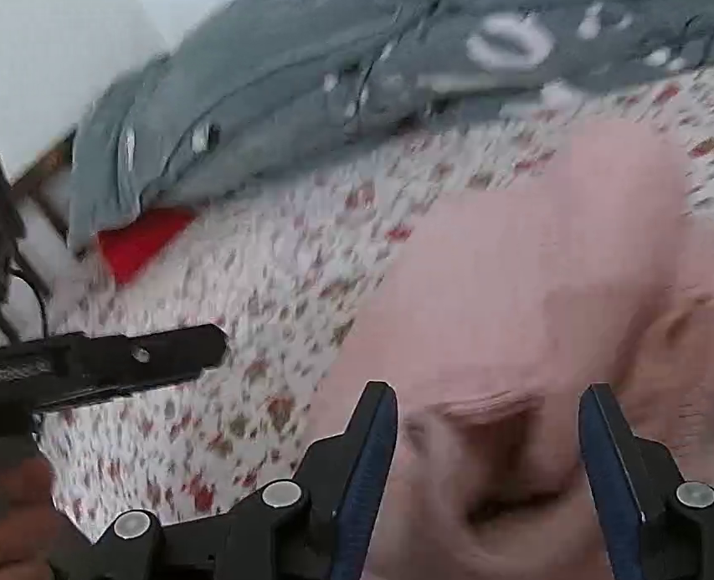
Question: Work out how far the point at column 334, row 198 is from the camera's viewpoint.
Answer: 66.9 centimetres.

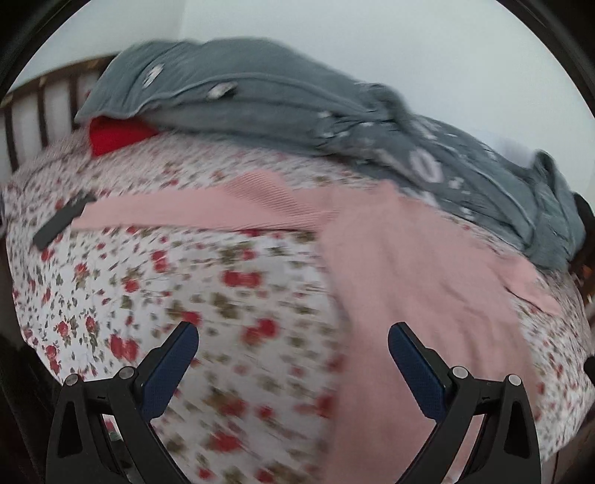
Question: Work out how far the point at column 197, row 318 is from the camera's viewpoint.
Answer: 19.2 centimetres.

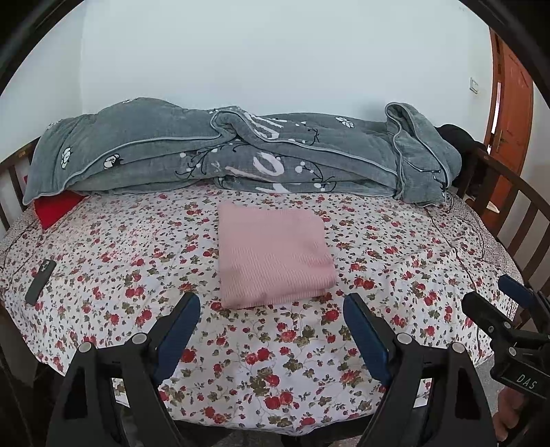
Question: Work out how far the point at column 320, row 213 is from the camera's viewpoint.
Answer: 56.5 centimetres.

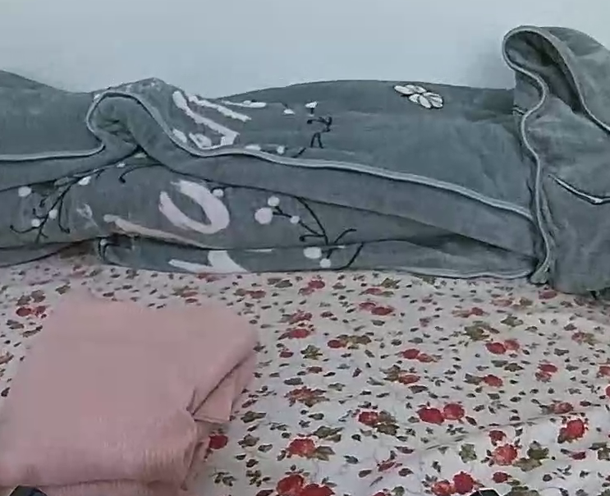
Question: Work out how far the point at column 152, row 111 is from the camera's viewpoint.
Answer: 68.9 centimetres.

